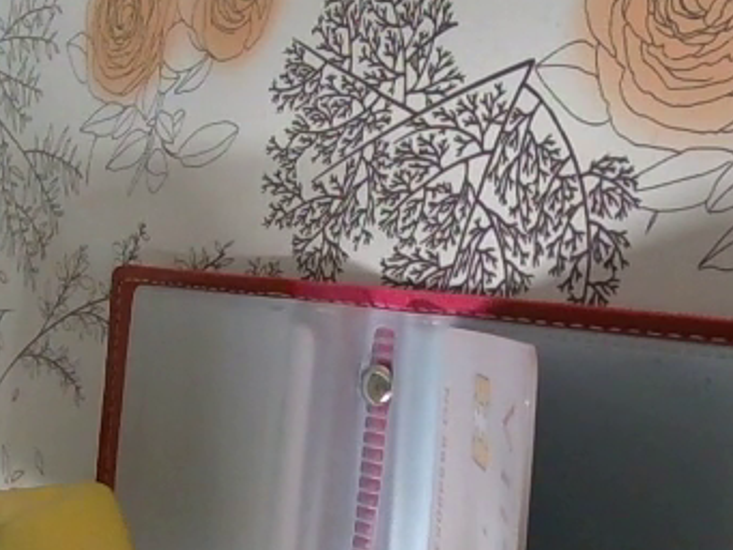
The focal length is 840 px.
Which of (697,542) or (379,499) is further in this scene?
(379,499)

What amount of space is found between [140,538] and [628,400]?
11.9cm

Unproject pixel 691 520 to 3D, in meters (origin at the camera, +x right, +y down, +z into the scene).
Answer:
(0.038, 0.029, 0.093)

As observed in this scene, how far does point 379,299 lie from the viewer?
0.141 metres

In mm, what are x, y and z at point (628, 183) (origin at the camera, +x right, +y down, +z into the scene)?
(36, -13, 113)

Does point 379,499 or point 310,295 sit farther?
point 310,295

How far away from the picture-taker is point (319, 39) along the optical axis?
16.2 centimetres

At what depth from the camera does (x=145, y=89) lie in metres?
0.204

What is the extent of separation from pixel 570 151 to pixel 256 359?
0.068m

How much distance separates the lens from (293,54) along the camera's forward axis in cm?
16.7

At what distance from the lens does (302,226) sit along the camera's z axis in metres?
0.161

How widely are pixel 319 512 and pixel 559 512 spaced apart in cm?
4.9

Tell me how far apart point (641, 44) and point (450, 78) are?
3.4 cm

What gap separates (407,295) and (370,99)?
0.037m

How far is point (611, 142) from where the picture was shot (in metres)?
0.115

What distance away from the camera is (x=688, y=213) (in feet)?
0.347

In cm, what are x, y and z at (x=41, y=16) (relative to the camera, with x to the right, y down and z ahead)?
(-8.5, -6.8, 24.5)

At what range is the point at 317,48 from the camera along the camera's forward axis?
162 millimetres

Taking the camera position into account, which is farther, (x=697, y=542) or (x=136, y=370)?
(x=136, y=370)

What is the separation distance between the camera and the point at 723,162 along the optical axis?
0.103 metres

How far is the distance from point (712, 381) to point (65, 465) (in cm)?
17.1

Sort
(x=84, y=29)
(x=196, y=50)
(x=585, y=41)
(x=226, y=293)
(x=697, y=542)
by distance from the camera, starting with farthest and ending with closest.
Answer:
1. (x=84, y=29)
2. (x=196, y=50)
3. (x=226, y=293)
4. (x=585, y=41)
5. (x=697, y=542)

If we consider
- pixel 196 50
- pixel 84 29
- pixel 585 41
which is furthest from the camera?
pixel 84 29
